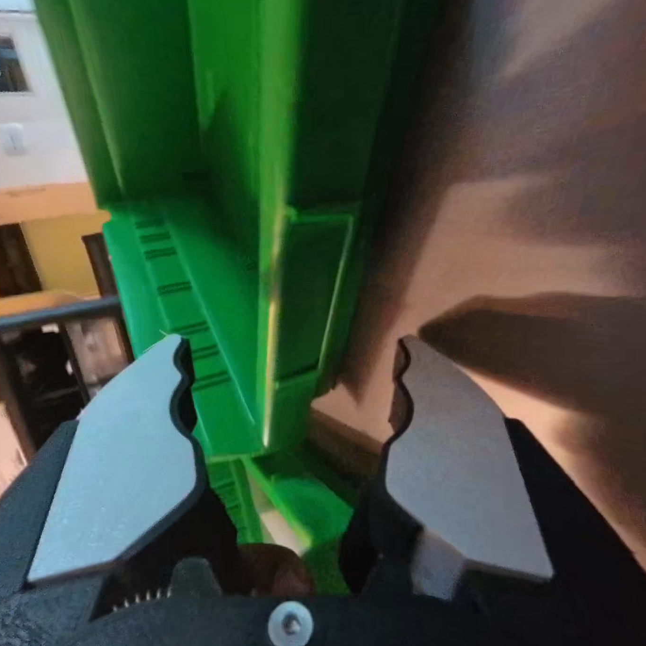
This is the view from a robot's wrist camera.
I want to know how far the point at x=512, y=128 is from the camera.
10.0 cm
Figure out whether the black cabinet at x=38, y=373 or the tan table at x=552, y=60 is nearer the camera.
the tan table
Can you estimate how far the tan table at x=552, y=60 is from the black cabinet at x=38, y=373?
37.9 cm
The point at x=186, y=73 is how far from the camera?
32.0 cm
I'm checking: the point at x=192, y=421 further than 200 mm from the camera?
no
